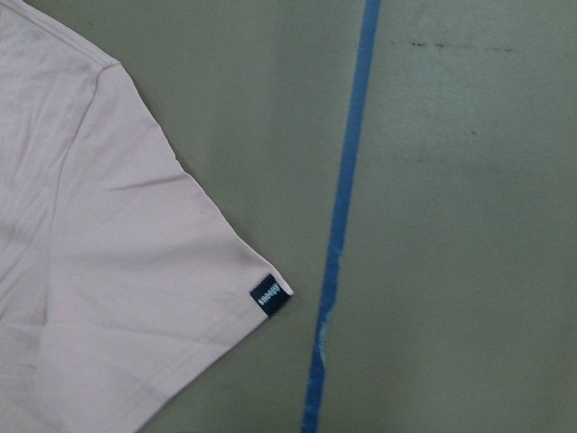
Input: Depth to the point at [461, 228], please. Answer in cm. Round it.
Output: approx. 26 cm
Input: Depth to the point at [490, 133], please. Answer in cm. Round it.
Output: approx. 27 cm
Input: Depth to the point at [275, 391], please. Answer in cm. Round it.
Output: approx. 27 cm
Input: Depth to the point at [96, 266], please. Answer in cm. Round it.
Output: approx. 30 cm
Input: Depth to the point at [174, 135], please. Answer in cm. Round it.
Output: approx. 30 cm
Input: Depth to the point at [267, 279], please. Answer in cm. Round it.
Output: approx. 28 cm
